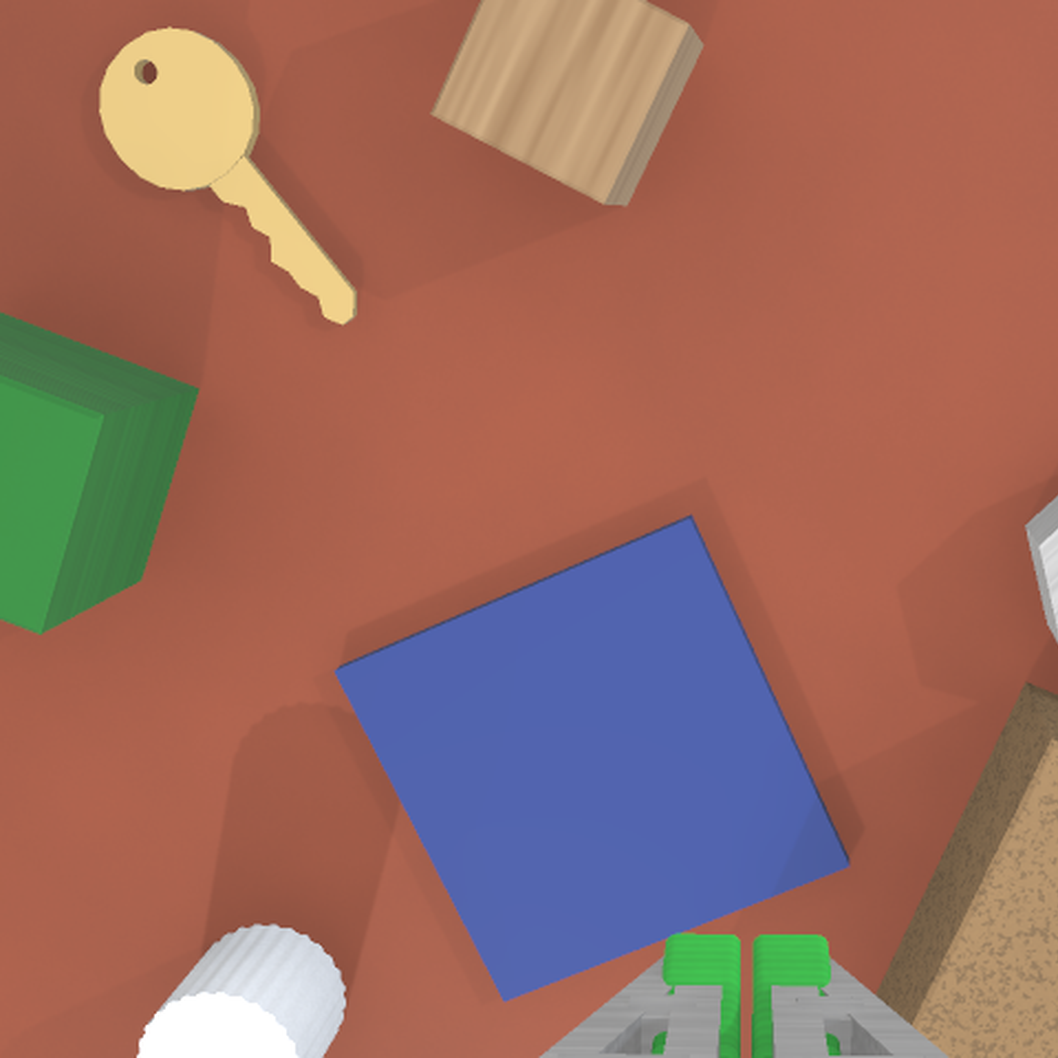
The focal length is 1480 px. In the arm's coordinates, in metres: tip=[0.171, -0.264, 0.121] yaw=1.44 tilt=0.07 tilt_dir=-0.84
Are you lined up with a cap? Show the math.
Cap: at (252, 1001)
Where the gripper would land: (788, 562)
Offset right in the picture ≈ -0.092 m
Offset up in the picture ≈ -0.075 m
Picture right, in the arm's axes = (cos(yaw), sin(yaw)) = (cos(1.44), sin(1.44)) = (0.130, 0.991)
Picture up, in the arm's axes = (-sin(yaw), cos(yaw)) = (-0.991, 0.130)
Move = offset right · picture right + offset up · picture up = -0.092 · (0.130, 0.991) + (-0.075) · (-0.991, 0.130) = (0.062, -0.101) m
New position = tip + move = (0.171, -0.264) + (0.062, -0.101) = (0.233, -0.365) m
Distance to move = √(0.062² + (-0.101)²) = 0.119 m
Lined up (within 0.02 m)? 0.119 ≥ 0.02, so no
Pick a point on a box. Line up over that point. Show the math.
Box: at (1050, 884)
Where the gripper would land: (788, 562)
Offset right in the picture ≈ 0.043 m
Offset up in the picture ≈ -0.046 m
Picture right, in the arm's axes = (cos(yaw), sin(yaw)) = (cos(1.44), sin(1.44)) = (0.130, 0.991)
Picture up, in the arm's axes = (-sin(yaw), cos(yaw)) = (-0.991, 0.130)
Move = offset right · picture right + offset up · picture up = 0.043 · (0.130, 0.991) + (-0.046) · (-0.991, 0.130) = (0.051, 0.037) m
New position = tip + move = (0.171, -0.264) + (0.051, 0.037) = (0.222, -0.227) m
Distance to move = √(0.051² + 0.037²) = 0.063 m
Lined up before the move (within 0.02 m)? 0.063 ≥ 0.02, so no
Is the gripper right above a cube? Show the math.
Cube: at (571, 87)
Where the gripper would land: (788, 562)
Offset right in the picture ≈ -0.033 m
Offset up in the picture ≈ 0.078 m
Picture right, in the arm's axes = (cos(yaw), sin(yaw)) = (cos(1.44), sin(1.44)) = (0.130, 0.991)
Picture up, in the arm's axes = (-sin(yaw), cos(yaw)) = (-0.991, 0.130)
Move = offset right · picture right + offset up · picture up = -0.033 · (0.130, 0.991) + 0.078 · (-0.991, 0.130) = (-0.082, -0.023) m
New position = tip + move = (0.171, -0.264) + (-0.082, -0.023) = (0.089, -0.287) m
Distance to move = √((-0.082)² + (-0.023)²) = 0.085 m
Lined up (within 0.02 m)? 0.085 ≥ 0.02, so no
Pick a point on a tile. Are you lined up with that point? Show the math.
Tile: at (596, 761)
Where the gripper would land: (788, 562)
Offset right in the picture ≈ -0.034 m
Offset up in the picture ≈ -0.037 m
Picture right, in the arm's axes = (cos(yaw), sin(yaw)) = (cos(1.44), sin(1.44)) = (0.130, 0.991)
Picture up, in the arm's axes = (-sin(yaw), cos(yaw)) = (-0.991, 0.130)
Move = offset right · picture right + offset up · picture up = -0.034 · (0.130, 0.991) + (-0.037) · (-0.991, 0.130) = (0.032, -0.039) m
New position = tip + move = (0.171, -0.264) + (0.032, -0.039) = (0.203, -0.303) m
Distance to move = √(0.032² + (-0.039)²) = 0.050 m
Lined up (within 0.02 m)? 0.050 ≥ 0.02, so no
